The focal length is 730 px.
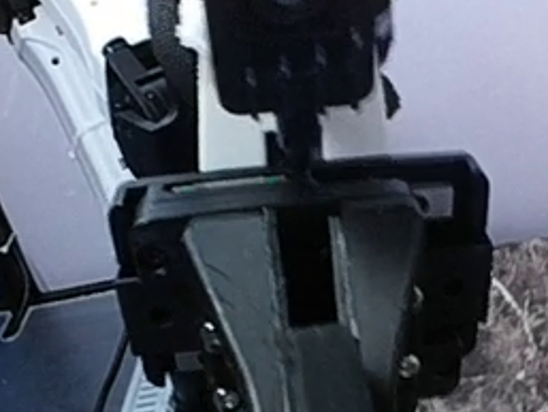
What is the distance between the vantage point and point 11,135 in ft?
2.31

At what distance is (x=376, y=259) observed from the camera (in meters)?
0.16

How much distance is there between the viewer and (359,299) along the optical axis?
15.2cm

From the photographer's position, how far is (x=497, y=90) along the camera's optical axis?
2.180 ft

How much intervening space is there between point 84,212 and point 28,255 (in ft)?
0.28

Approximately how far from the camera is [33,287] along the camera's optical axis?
78.4 cm

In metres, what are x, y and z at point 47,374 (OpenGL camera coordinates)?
(-0.216, -0.153, -0.658)

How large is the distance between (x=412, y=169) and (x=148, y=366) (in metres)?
0.09

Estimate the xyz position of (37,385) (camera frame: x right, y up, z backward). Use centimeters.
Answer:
(-22.4, -16.1, -64.6)

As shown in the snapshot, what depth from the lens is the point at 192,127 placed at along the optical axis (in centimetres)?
30.6

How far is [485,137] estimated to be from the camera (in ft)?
2.25

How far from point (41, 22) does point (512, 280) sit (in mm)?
442

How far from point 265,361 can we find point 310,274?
46mm

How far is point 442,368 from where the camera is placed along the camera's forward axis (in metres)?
0.20

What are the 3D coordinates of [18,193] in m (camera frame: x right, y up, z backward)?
(-0.266, 0.019, -0.735)

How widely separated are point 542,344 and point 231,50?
1.531 feet

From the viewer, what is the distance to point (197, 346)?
0.659 feet
